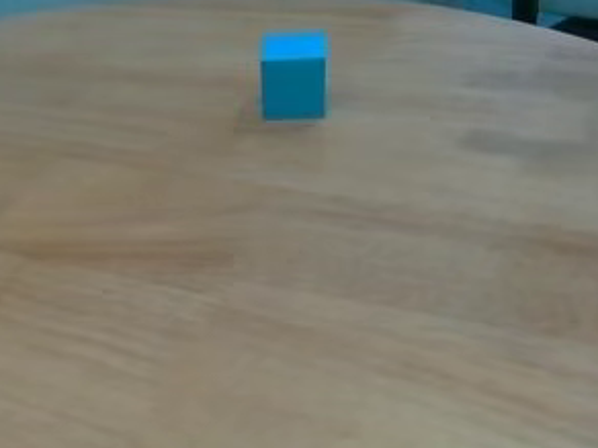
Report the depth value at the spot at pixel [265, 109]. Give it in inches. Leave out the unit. 15.4
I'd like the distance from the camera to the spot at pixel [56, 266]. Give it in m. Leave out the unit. 0.295
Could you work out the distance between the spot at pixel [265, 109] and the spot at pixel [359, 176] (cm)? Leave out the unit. 6.8
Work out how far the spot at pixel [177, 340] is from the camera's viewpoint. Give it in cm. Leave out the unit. 26.0
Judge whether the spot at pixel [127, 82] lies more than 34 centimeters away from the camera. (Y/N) Y.
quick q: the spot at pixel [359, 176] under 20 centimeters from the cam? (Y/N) N.
